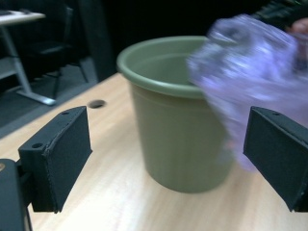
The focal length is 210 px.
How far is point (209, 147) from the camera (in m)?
0.271
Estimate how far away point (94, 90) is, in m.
0.648
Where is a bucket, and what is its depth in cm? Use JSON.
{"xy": [173, 125], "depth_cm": 25.8}
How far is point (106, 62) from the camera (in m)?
1.591
